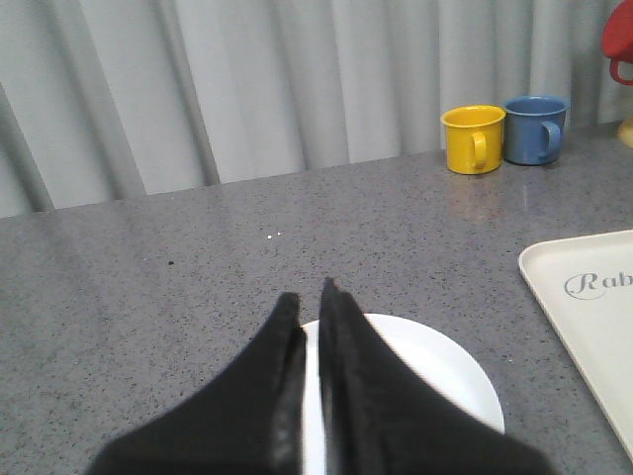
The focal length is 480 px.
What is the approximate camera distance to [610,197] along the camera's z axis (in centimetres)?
51.1

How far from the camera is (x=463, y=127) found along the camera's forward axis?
1.910 feet

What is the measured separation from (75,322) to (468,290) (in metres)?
0.377

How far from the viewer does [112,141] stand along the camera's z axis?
710 mm

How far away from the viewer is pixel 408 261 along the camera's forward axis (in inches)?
18.63

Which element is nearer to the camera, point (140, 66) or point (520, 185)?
point (520, 185)

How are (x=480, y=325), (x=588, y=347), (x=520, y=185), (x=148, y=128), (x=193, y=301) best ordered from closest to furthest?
(x=588, y=347)
(x=480, y=325)
(x=193, y=301)
(x=520, y=185)
(x=148, y=128)

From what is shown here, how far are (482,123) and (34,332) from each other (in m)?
0.564

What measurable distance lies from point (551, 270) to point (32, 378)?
457 mm

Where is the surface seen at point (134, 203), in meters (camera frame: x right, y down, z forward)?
(-0.274, -0.018, 0.727)

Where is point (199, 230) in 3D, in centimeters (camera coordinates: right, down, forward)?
(-15.0, 1.8, 61.5)

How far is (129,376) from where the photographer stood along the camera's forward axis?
402 millimetres

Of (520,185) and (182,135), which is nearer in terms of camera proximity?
(520,185)

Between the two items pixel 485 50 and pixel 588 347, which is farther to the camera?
pixel 485 50

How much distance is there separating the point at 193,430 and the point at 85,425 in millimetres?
364

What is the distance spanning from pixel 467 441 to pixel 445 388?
29.3 cm

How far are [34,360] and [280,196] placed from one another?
13.38 inches

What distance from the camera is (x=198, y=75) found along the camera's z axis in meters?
0.659

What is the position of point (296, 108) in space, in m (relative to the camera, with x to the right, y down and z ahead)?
(-0.030, -0.152, 0.690)

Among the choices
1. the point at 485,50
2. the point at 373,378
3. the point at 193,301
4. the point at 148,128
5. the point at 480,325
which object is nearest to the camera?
the point at 373,378

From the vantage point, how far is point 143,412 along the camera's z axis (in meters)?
0.366

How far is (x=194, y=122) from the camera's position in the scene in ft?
2.334

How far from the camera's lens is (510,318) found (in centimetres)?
38.4
